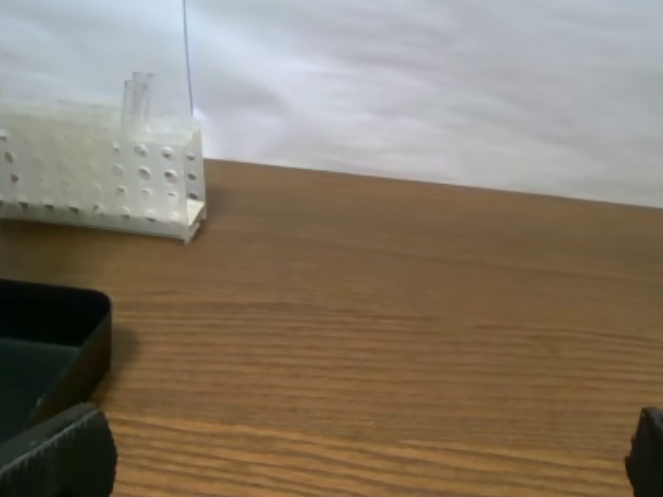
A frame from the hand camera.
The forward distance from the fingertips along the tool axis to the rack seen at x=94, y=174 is 35.7cm.
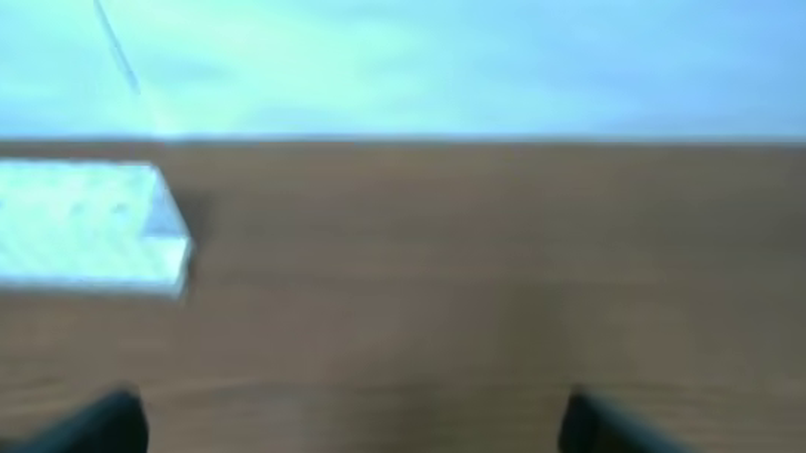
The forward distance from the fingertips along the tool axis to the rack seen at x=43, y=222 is 23.3cm.
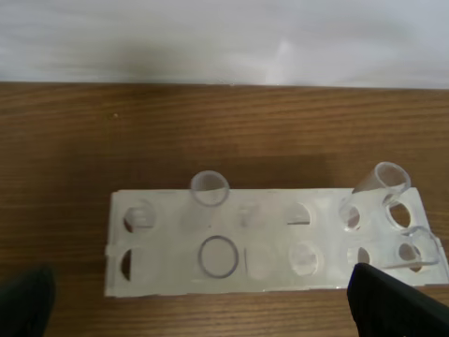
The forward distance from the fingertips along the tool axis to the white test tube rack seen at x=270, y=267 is 4.9cm.
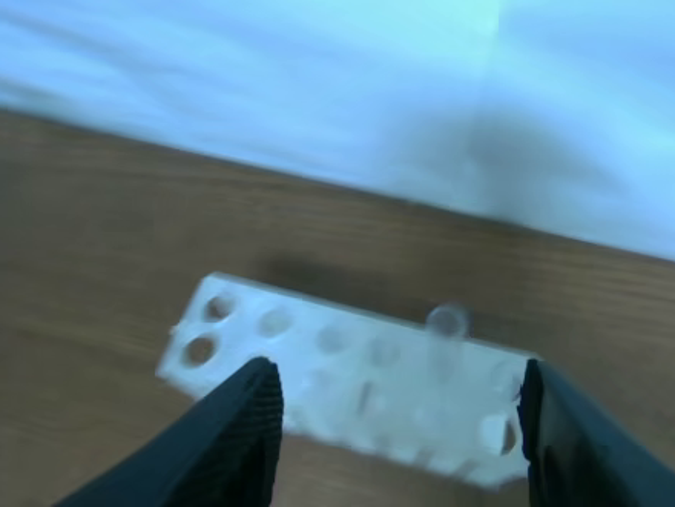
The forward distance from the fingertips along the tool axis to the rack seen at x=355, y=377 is 10.7cm.
